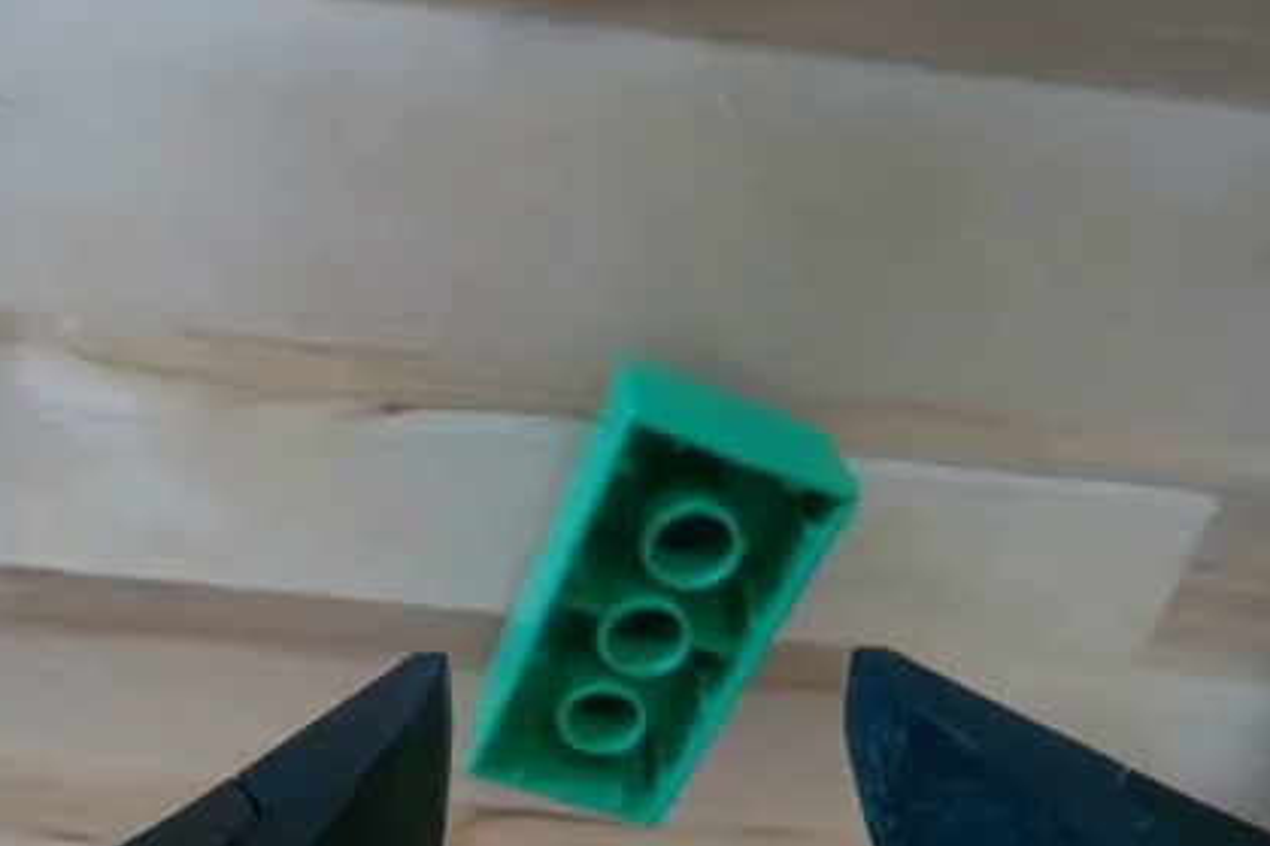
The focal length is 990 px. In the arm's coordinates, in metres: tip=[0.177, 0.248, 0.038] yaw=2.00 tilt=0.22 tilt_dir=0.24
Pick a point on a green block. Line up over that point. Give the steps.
Green block: at (713, 492)
Where the gripper would land: (656, 544)
Error right in the image: about 0.007 m
Error up in the image: about 0.007 m
Image right, in the arm's axes = (cos(yaw), sin(yaw)) = (cos(2.00), sin(2.00)) = (-0.416, 0.909)
Image up, in the arm's axes = (-sin(yaw), cos(yaw)) = (-0.909, -0.416)
Move = error right * image right + error up * image up = 0.007 * (-0.416, 0.909) + 0.007 * (-0.909, -0.416) = (-0.009, 0.003) m
Target = tip + move = (0.177, 0.248) + (-0.009, 0.003) = (0.168, 0.251) m
Length of the move = sqrt((-0.009)^2 + 0.003^2) = 0.009 m
Lined up before the move (within 0.02 m)? 0.009 < 0.02, so yes
